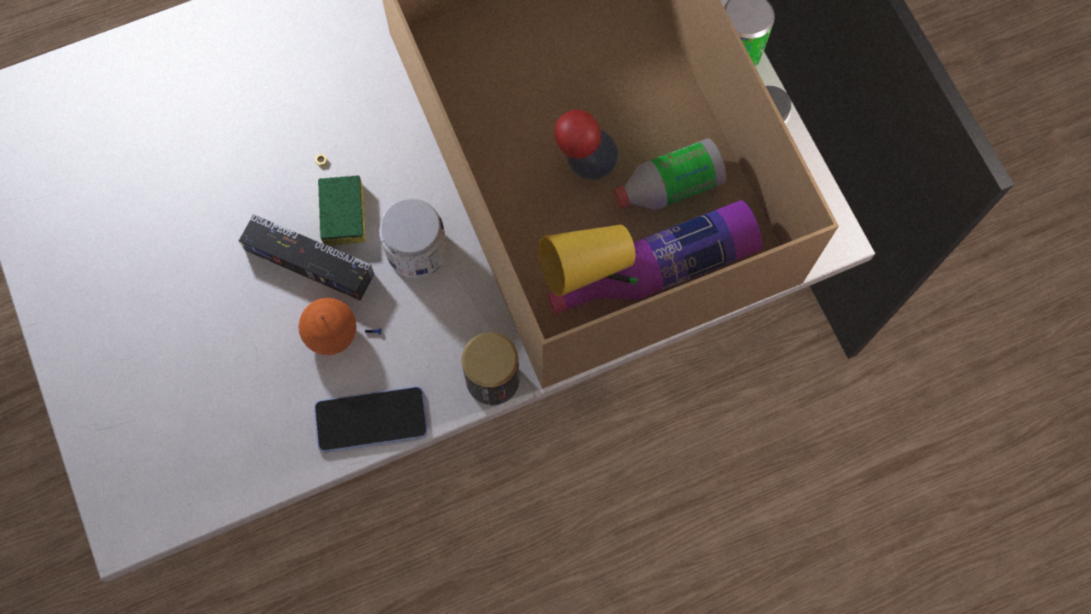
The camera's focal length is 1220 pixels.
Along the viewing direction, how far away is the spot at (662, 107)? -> ~5.9 feet
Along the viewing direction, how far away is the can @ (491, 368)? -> ~5.2 feet
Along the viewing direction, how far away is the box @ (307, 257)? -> ~5.6 feet
